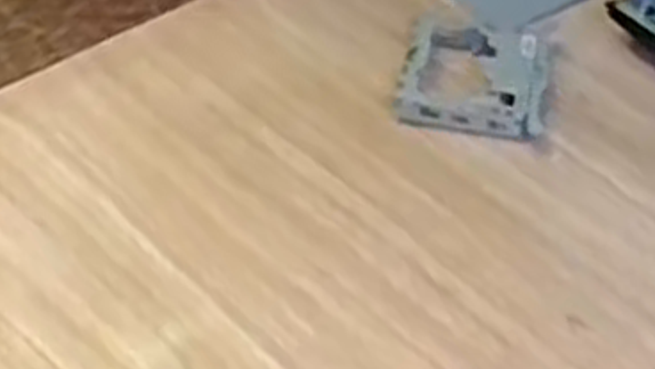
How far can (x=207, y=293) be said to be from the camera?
1.005 metres

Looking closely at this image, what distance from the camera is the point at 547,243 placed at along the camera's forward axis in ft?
3.351

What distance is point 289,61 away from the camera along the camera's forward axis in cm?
117.5

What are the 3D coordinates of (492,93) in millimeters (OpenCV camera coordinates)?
(149, -82, 1127)

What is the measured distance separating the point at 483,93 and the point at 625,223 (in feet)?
0.588

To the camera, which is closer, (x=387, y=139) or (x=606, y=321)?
(x=606, y=321)

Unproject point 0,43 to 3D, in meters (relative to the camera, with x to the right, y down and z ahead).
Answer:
(-0.307, -0.132, 1.216)

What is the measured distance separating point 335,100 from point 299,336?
24.9cm

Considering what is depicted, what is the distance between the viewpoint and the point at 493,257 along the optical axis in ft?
3.310

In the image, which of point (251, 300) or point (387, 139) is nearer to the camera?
point (251, 300)

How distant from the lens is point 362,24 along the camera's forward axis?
3.972 ft

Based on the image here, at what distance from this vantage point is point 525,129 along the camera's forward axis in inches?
43.40

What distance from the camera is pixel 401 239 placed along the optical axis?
1027 millimetres

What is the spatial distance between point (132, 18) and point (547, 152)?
1.418ft

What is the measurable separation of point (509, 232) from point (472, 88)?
0.169m

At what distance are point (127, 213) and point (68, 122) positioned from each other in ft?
0.406

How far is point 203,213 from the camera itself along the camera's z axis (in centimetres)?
106.0

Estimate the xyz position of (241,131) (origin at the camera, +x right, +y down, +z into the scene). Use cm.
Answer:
(-7.6, -4.7, 111.8)

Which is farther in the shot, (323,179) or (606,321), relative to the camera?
(323,179)

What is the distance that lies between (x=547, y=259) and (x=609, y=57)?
0.259 meters

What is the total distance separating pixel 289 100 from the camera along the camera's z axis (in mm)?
1138
